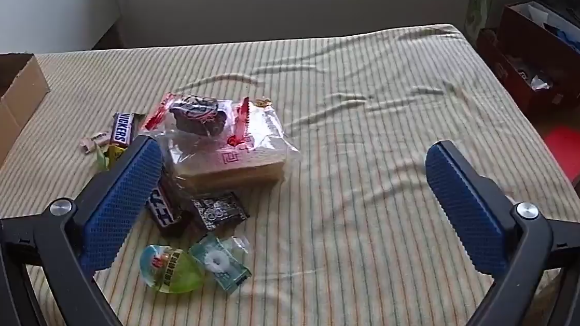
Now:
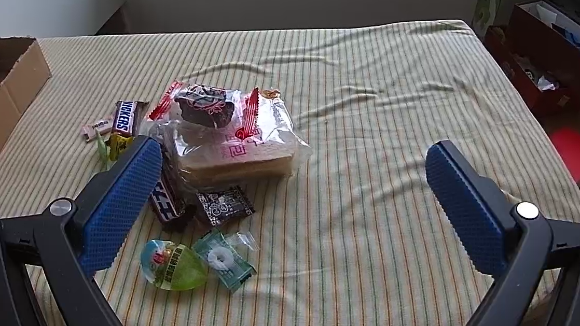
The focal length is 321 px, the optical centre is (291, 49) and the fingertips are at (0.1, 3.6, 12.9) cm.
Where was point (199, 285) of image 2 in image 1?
[196, 288]
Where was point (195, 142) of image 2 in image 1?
[189, 150]
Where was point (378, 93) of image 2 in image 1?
[368, 99]
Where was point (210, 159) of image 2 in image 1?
[204, 166]
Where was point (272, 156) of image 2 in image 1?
[264, 162]
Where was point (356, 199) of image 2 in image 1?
[347, 202]
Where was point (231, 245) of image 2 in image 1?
[227, 249]
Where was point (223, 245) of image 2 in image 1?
[219, 248]
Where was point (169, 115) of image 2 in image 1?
[165, 126]
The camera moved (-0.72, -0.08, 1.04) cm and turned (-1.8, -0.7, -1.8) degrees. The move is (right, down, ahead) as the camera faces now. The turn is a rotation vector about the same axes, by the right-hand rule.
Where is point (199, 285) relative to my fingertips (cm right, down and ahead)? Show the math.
Match in image 1: (196, 288)
Lens distortion: too large to triangulate
Depth ≈ 17.5 cm
Right of the camera ≈ -6.6 cm
Down from the camera ≈ 16.8 cm
From the fingertips = (right, down, depth) - fingertips = (-6.6, 16.8, 17.5) - (0.1, 3.6, 12.9) = (-6.7, 13.2, 4.6) cm
Is that point where the fingertips would close? no
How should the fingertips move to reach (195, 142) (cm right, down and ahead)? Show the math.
Match in image 1: (189, 150)
Lens distortion: small
Corrected for the turn = (189, 150) rotated by (1.8, 0.7, 1.8) degrees = (191, 136)
Parallax in y = 136 - 142 = -6 px, too small to triangulate
Depth ≈ 23.7 cm
Right of the camera ≈ -7.6 cm
Down from the camera ≈ 7.3 cm
From the fingertips = (right, down, depth) - fingertips = (-7.6, 7.3, 23.7) - (0.1, 3.6, 12.9) = (-7.7, 3.7, 10.8) cm
Is that point where the fingertips would close? no
